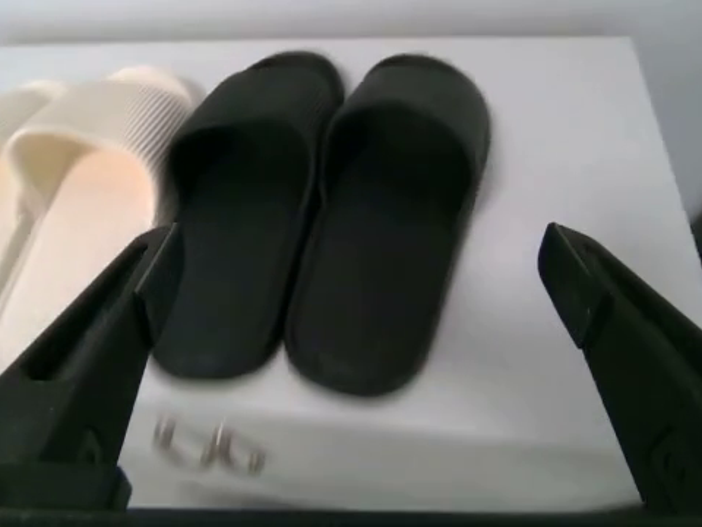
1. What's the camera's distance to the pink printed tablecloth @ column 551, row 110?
Pink printed tablecloth not visible.
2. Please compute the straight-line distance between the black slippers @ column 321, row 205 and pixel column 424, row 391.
14.3 cm.
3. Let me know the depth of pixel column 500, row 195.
33.6 cm.
